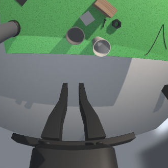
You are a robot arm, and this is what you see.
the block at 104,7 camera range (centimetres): 28.1
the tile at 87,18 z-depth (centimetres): 35.8
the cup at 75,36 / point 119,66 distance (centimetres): 119.2
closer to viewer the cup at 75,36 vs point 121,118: cup at 75,36
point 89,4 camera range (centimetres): 31.9
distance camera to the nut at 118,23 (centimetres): 37.3
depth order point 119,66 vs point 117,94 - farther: point 117,94
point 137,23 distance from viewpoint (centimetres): 37.8
